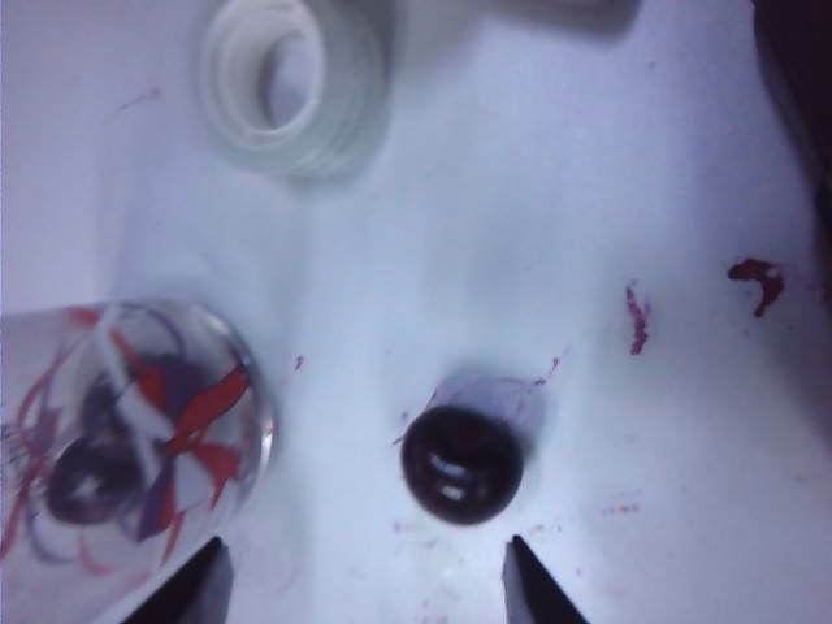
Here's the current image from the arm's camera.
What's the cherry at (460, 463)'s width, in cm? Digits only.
2.7
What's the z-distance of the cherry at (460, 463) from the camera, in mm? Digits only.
130
